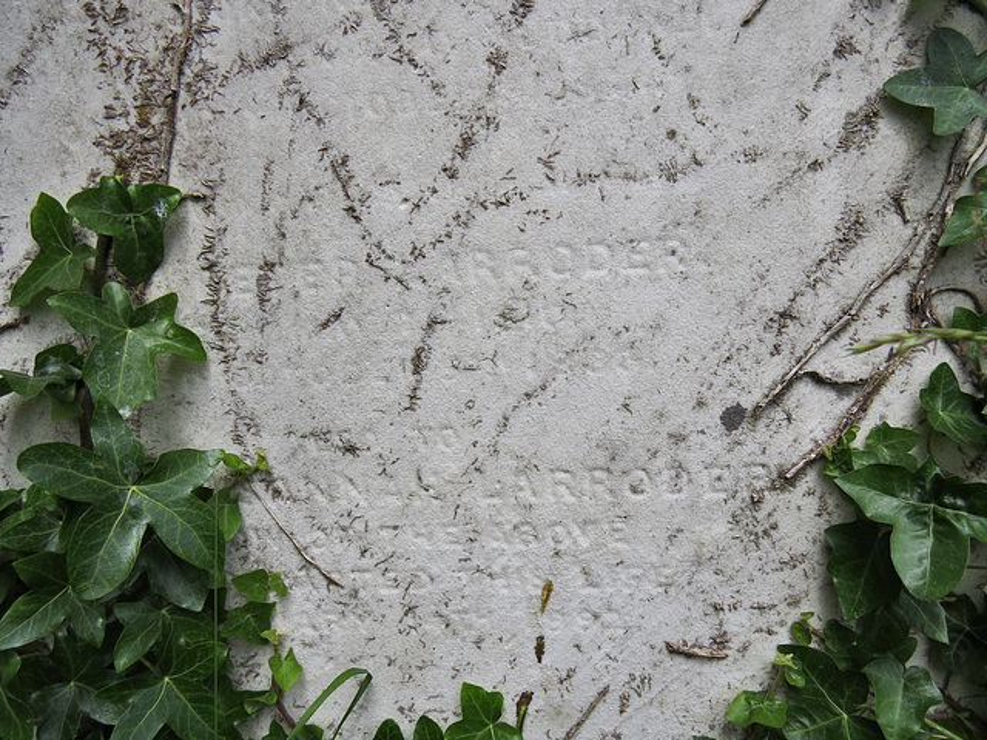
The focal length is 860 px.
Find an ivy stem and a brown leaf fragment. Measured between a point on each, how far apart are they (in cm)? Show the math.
Ivy stem: at (97, 292), depth: about 34.5 cm
Brown leaf fragment: at (694, 651), depth: about 34.4 cm
Difference in the image plane: about 27.9 cm
Depth difference = 34.5 - 34.4 = 0.1 cm
Straight-line distance = sqrt(difference in the image plane^2 + depth difference^2) = sqrt(27.9^2 + 0.1^2) = 27.9 cm
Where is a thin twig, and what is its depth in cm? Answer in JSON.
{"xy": [902, 256], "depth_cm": 34.1}
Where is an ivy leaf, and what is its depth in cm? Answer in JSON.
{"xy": [125, 501], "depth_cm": 31.3}
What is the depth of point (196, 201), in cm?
34.3
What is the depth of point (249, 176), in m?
0.34
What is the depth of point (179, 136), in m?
0.34
